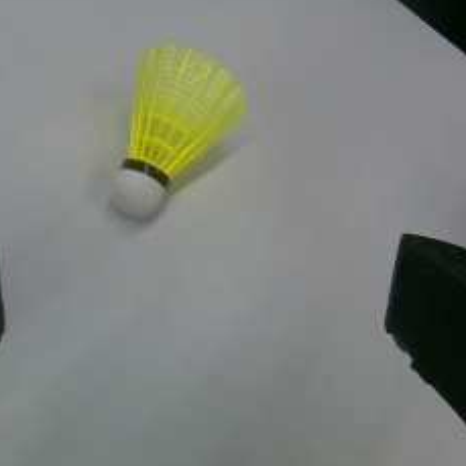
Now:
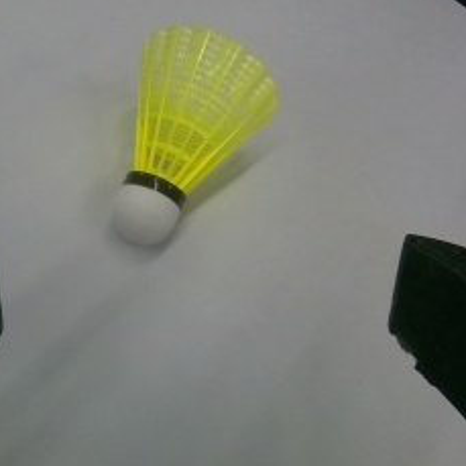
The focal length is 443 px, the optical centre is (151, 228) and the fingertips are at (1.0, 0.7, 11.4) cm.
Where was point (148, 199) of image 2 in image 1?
[140, 181]
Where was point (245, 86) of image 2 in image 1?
[217, 93]
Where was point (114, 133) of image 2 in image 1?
[112, 127]
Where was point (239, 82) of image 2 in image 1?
[212, 90]
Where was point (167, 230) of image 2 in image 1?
[155, 207]
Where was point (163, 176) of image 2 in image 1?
[152, 163]
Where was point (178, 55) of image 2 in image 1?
[165, 68]
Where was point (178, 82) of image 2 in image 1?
[164, 89]
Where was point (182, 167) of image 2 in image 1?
[166, 157]
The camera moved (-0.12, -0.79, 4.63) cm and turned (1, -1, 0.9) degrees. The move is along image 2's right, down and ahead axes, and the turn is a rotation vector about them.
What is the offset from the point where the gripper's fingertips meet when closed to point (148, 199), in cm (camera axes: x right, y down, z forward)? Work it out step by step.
In image 1: (140, 181)
Lens distortion: small
Corrected for the turn = (140, 181) rotated by (-1, 1, -0.9) degrees = (147, 189)
Disparity in y = 189 - 199 = -10 px
Pixels from centre = 189 - 228 = -39 px
Depth = (focal length * move down - pixels from centre * move ahead) / disparity = (443 * (-0.79) - (-39) * 4.63) / (-10) = (-349.97 - (-180.57)) / (-10) = -169.4 / (-10) = 16.9 cm
Right of the camera = (x - centre x) * depth / focal length = (148 - 151) * 16.9 / 443 = -0.1 cm
Down from the camera = (y - centre y) * depth / focal length = (199 - 228) * 16.9 / 443 = -1.1 cm
Offset = (right, down, depth) - fingertips = (-0.1, -1.1, 16.9) - (1.0, 0.7, 11.4) = (-1.1, -1.8, 5.5) cm
Between the fingers? no
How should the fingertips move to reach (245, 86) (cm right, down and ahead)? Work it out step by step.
In image 1: (217, 93)
Lens distortion: small
Corrected for the turn = (217, 93) rotated by (-1, 1, -0.9) degrees = (222, 100)
Disparity in x = 222 - 245 = -23 px
Pixels from centre = 222 - 151 = 71 px
Depth = (focal length * move right - pixels from centre * move ahead) / disparity = (443 * (-0.12) - 71 * 4.63) / (-23) = (-53.16 - 328.73) / (-23) = -381.89 / (-23) = 16.6 cm
Right of the camera = (x - centre x) * depth / focal length = (245 - 151) * 16.6 / 443 = 3.5 cm
Down from the camera = (y - centre y) * depth / focal length = (86 - 228) * 16.6 / 443 = -5.3 cm
Offset = (right, down, depth) - fingertips = (3.5, -5.3, 16.6) - (1.0, 0.7, 11.4) = (2.5, -6.0, 5.2) cm
Between the fingers? no
